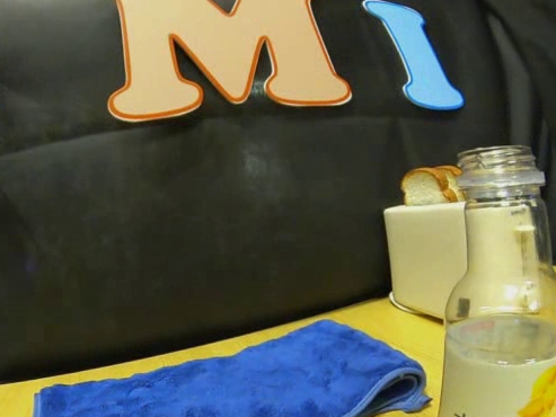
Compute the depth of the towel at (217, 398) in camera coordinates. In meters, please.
0.227 m

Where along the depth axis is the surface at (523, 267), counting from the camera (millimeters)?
125 mm

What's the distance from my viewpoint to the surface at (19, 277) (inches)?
14.0 in

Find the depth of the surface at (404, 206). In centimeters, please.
47.6 cm

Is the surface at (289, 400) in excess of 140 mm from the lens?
Yep

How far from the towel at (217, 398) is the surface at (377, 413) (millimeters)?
124 mm

